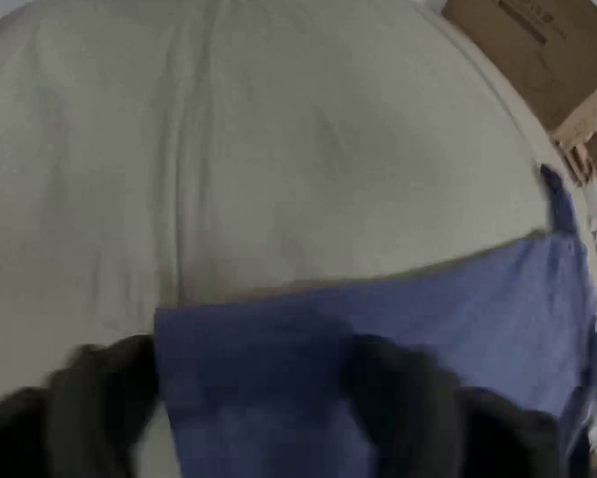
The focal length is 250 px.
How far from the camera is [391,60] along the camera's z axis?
0.771 ft

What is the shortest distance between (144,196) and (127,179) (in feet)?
0.05

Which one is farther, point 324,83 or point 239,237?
point 324,83

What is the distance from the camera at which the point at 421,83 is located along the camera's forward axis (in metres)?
0.23

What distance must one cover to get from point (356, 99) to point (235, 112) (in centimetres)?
10.1

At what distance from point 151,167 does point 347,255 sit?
11.6 cm

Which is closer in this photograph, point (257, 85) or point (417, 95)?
point (257, 85)

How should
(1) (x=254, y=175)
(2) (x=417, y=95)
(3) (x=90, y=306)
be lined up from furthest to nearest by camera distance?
(2) (x=417, y=95) → (1) (x=254, y=175) → (3) (x=90, y=306)

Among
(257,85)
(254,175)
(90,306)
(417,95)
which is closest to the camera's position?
(90,306)

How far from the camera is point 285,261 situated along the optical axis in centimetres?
12.1

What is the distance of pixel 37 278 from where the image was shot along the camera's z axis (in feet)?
0.26

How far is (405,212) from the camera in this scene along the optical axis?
0.504 feet

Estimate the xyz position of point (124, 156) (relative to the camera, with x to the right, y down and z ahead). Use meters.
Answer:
(-0.098, -0.048, 0.116)

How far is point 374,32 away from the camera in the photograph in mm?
263

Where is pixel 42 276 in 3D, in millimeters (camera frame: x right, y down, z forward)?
(-129, 21, 82)

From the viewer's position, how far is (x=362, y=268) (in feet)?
0.44

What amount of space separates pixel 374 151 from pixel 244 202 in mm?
99

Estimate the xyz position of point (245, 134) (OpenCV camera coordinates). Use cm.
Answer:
(-3.0, -6.3, 14.1)

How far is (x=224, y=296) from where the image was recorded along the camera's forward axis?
10.9 centimetres

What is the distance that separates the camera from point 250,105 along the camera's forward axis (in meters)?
0.15

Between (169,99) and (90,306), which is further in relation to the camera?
(169,99)

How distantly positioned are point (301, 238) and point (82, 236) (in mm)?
115

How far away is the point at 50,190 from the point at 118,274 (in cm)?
7.5
